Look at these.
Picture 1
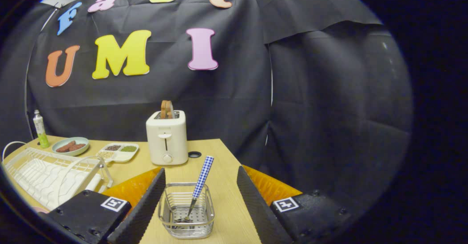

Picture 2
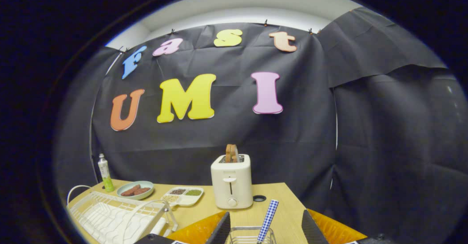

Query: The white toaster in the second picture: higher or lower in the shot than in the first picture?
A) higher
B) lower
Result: B
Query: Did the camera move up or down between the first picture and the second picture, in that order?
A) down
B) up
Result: B
